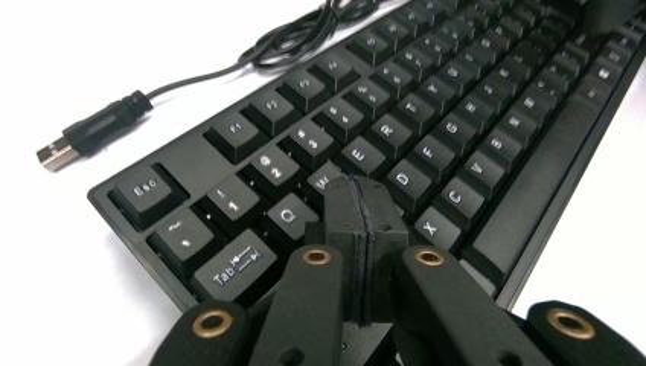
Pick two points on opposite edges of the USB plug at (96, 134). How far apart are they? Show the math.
True size ≈ 1.2 cm
Edges: (87, 118), (102, 145)
Size in pixels = √((102 − 87)² + (145 − 118)²) = 31 px
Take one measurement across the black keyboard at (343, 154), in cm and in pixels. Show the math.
True size ≈ 19.5 cm
Edges: (146, 157), (591, 152)
Size in pixels = √((591 − 146)² + (157 − 152)²) = 445 px
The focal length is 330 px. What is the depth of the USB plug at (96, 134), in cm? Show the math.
Distance from the camera = focal length × true size ÷ size in pixels = 330 × 1.2 ÷ 31 = 12.8 cm
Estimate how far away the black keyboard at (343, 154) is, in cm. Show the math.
Distance from the camera = focal length × true size ÷ size in pixels = 330 × 19.5 ÷ 445 = 14.5 cm
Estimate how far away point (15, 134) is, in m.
0.14
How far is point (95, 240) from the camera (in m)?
0.12
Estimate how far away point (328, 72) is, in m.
0.15
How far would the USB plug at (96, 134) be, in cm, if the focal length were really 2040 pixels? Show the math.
Distance from the camera = focal length × true size ÷ size in pixels = 2040 × 1.2 ÷ 31 = 79.0 cm
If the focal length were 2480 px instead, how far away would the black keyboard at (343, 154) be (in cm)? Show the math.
Distance from the camera = focal length × true size ÷ size in pixels = 2480 × 19.5 ÷ 445 = 108.7 cm
